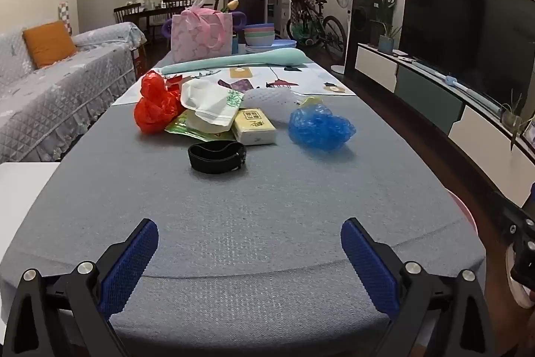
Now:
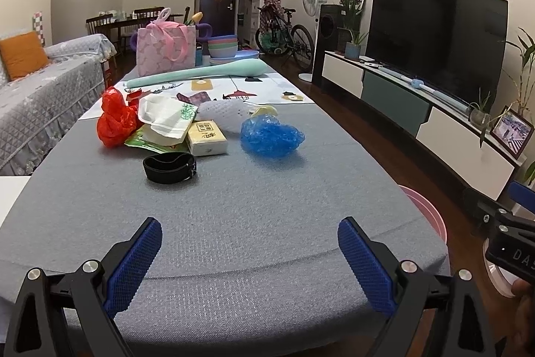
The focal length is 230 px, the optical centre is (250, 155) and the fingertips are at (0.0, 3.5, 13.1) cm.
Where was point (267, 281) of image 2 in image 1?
[324, 280]
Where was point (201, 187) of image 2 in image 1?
[252, 179]
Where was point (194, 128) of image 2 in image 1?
[241, 116]
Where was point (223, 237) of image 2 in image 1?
[277, 233]
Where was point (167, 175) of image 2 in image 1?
[216, 165]
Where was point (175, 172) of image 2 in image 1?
[224, 161]
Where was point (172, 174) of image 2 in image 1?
[221, 163]
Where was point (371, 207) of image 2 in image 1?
[419, 207]
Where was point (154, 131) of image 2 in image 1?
[199, 118]
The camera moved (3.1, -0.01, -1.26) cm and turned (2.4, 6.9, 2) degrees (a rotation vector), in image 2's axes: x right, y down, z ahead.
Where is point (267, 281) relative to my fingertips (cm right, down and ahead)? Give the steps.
Same point in image 1: (324, 280)
Lens distortion: too large to triangulate
Depth: about 17.8 cm
Right of the camera: about 1.5 cm
Down from the camera: about 10.9 cm
Offset = (right, down, depth) - fingertips = (1.5, 10.9, 17.8) - (0.0, 3.5, 13.1) = (1.5, 7.4, 4.7) cm
Would the fingertips close on that exact spot? no
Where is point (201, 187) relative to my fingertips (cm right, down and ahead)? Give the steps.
Same point in image 1: (252, 179)
Lens distortion: small
With the camera's turn undone = (252, 179) rotated by (-2.4, -6.9, -2) degrees = (225, 189)
Disparity in x = 225 - 201 = 24 px
Pixels from centre = 225 - 250 = -25 px
Depth = (focal length * move right - pixels from centre * move ahead) / disparity = (230 * 3.1 - (-25) * (-1.26)) / 24 = (713 - 31.5) / 24 = 681.5 / 24 = 28.4 cm
Right of the camera: about -6.1 cm
Down from the camera: about 4.1 cm
Offset = (right, down, depth) - fingertips = (-6.1, 4.1, 28.4) - (0.0, 3.5, 13.1) = (-6.1, 0.6, 15.3) cm
Would the fingertips close on that exact spot? no
